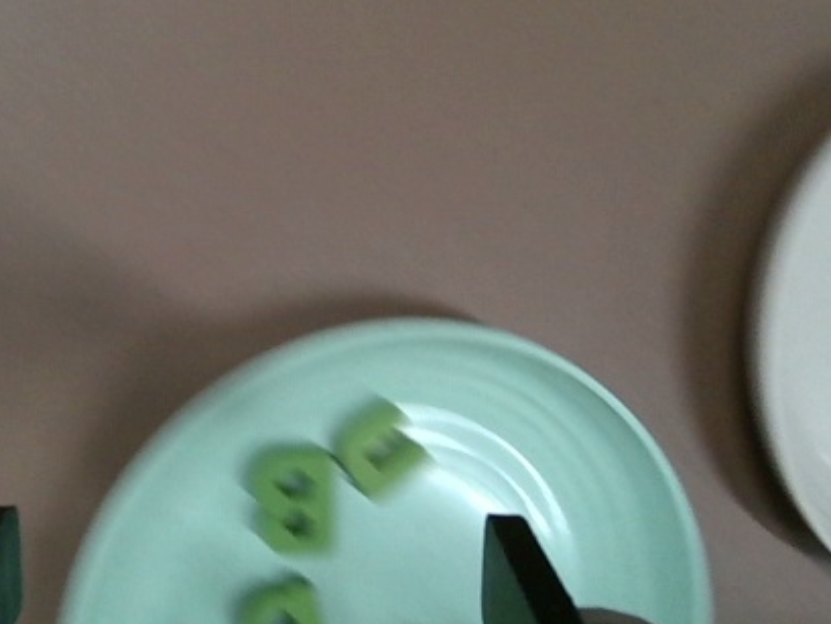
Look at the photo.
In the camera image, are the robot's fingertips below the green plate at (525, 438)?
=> Yes
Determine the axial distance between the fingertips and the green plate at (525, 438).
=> About 8.9 cm
